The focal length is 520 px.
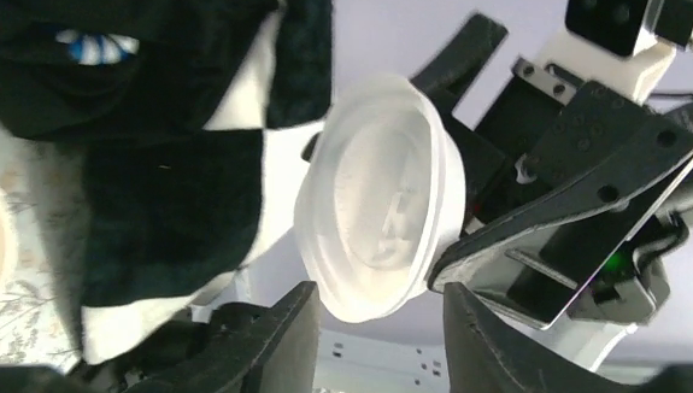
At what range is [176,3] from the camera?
0.369 metres

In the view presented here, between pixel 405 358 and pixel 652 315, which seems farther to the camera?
pixel 405 358

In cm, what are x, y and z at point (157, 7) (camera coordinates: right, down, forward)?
(-12.6, -12.6, 36.3)

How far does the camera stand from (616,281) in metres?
0.305

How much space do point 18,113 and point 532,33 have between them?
22.86 inches

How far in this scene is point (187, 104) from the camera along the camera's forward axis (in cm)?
41.2

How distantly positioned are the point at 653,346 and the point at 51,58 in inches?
36.37

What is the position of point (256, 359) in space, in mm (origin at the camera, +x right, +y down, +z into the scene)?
(-15, 27, 87)

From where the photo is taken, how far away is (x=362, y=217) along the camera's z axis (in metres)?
0.198

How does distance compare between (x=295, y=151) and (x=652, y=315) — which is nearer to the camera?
(x=652, y=315)

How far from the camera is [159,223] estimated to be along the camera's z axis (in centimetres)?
44.2

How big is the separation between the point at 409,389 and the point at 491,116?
338 millimetres

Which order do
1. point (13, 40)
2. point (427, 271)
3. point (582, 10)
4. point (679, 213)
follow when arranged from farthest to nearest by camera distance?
1. point (13, 40)
2. point (679, 213)
3. point (582, 10)
4. point (427, 271)

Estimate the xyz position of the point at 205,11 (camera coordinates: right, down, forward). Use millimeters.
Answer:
(-98, -130, 381)

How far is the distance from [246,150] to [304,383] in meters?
0.362

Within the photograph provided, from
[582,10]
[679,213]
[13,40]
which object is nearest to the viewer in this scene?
[582,10]

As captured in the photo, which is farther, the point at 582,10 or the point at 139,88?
the point at 139,88

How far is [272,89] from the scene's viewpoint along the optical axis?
463 millimetres

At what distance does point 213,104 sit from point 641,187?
1.088ft

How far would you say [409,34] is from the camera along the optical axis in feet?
2.291

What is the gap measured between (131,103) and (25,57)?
9.2 cm

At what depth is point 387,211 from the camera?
0.190m

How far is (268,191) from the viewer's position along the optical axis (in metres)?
0.496
